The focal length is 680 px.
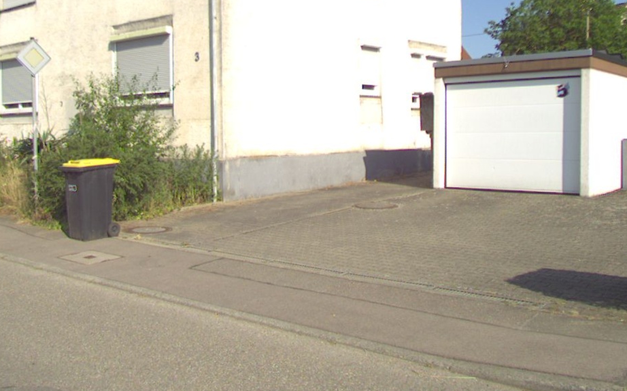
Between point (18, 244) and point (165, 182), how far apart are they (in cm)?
325

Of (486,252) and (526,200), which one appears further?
(526,200)

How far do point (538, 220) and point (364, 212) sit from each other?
270 centimetres

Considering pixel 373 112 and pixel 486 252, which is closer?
pixel 486 252

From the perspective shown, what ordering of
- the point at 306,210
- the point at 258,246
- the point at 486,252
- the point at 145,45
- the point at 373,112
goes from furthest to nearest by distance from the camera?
the point at 373,112, the point at 145,45, the point at 306,210, the point at 258,246, the point at 486,252

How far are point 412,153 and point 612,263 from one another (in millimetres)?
10892

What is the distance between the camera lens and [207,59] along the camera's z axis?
41.6 ft

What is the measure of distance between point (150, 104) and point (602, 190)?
323 inches

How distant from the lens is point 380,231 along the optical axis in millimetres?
9895

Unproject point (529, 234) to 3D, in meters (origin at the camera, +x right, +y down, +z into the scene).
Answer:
(2.87, 0.49, 9.46)

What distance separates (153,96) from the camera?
45.0 feet

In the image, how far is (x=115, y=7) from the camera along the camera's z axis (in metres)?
14.3

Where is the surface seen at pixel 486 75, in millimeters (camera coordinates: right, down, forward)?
(3282, -2260, 13161)

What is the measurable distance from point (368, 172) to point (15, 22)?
9.93 meters

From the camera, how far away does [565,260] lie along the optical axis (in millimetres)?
7683

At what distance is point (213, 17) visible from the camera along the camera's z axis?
12419 mm

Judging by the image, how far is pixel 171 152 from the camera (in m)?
13.5

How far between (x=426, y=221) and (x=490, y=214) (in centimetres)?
121

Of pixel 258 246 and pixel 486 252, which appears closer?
pixel 486 252

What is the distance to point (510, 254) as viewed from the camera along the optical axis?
812cm

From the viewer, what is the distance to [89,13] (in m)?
14.9

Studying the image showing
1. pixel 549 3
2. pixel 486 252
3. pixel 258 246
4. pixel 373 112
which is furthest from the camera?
pixel 549 3

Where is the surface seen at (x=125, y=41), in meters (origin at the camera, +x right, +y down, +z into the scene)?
(-4.01, -3.18, 13.99)
